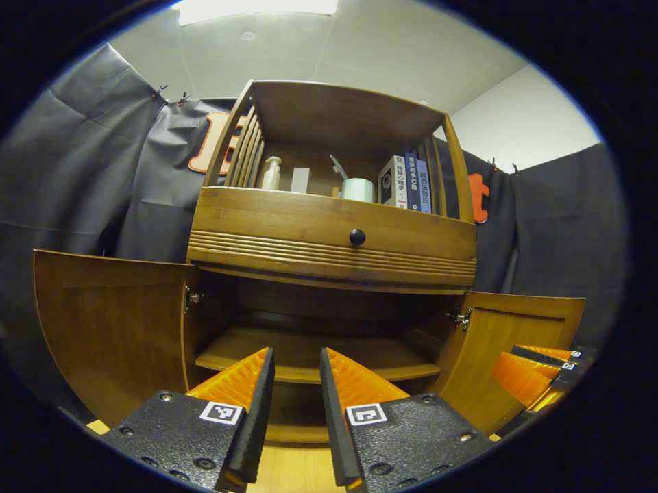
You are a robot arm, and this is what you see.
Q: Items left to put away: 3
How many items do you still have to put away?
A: 3 items
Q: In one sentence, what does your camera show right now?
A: A wide-angle view of a wooden cabinet with its lower doors open and books and small items on its top shelf, seen from behind two black and orange gripper fingers.
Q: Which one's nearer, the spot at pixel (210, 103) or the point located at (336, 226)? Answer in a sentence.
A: Between the spot at pixel (210, 103) and the point located at (336, 226), the one closer to the camera is the point located at (336, 226).
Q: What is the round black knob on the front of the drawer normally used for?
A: Pulling the drawer open
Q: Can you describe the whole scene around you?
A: A brown wooden cabinet stands in front of dark hanging curtains, with its two lower doors swung open and its drawer shut. Its open top shelf holds a few books, a pale green container and some small light-coloured items. Black and orange gripper fingers reach in from the bottom of the view, and there is a bright light on the ceiling.
